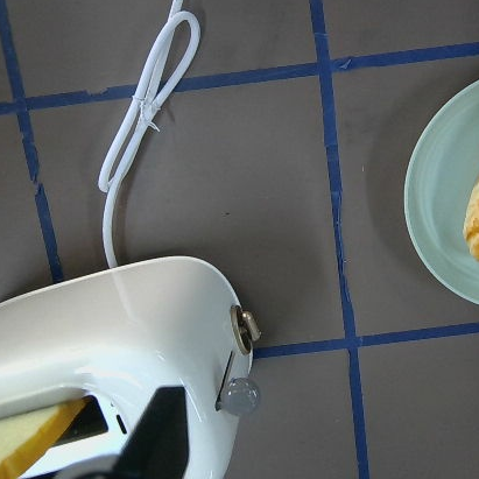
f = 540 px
L/R of the knob at <240, 395> w.r.t. gripper: Left
forward fingertip travel left to the knob at <240, 395>: 6.4 inches
